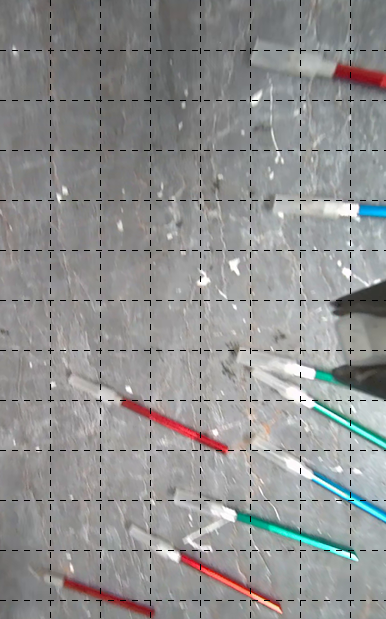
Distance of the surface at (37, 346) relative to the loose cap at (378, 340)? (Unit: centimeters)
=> Roughly 27.9 cm.
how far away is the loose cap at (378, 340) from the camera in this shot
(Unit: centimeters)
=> It's roughly 9.0 cm from the lens.
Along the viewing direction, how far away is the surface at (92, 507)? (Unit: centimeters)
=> Close to 32.2 cm.
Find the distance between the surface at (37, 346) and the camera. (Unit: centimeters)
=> Roughly 30.7 cm.
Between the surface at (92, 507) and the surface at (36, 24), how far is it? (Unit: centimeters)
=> That's roughly 41.2 cm.
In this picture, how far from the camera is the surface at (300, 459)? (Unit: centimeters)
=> 28.6 cm.
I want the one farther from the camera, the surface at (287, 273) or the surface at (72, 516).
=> That would be the surface at (72, 516).
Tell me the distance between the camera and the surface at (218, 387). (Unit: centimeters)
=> Depth: 28.9 cm.
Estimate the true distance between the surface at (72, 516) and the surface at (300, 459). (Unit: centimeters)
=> That's roughly 21.6 cm.
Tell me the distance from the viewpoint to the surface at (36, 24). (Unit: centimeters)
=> It's roughly 27.0 cm from the lens.
